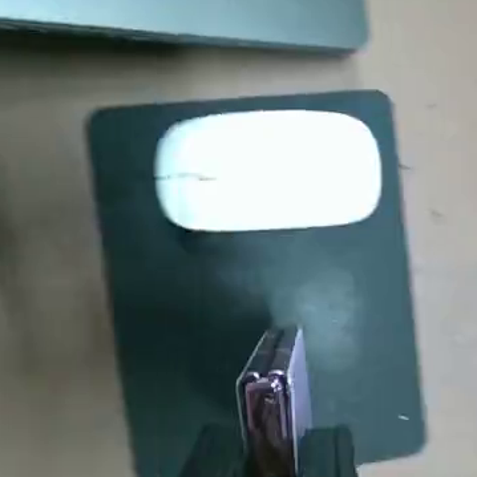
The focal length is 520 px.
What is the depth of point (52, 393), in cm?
26.2
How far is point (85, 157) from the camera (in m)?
0.26
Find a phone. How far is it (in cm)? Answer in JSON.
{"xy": [275, 389], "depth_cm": 12.9}
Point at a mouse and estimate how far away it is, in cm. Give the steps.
Position in the image: (270, 170)
Endpoints: (154, 175), (381, 165)
Span in pixels = √((381 − 154)² + (175 − 165)²) = 227 px
Actual span ≈ 11.5 cm
Distance from the camera = focal length × actual span / span in pixels = 520 × 11.5 / 227 = 26.3 cm
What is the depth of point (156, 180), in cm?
26.5
